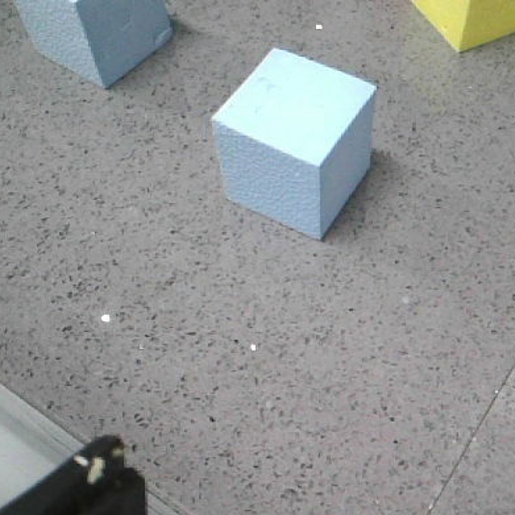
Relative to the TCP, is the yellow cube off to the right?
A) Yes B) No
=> A
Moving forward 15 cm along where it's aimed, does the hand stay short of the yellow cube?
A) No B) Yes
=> B
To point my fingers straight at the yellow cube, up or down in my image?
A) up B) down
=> A
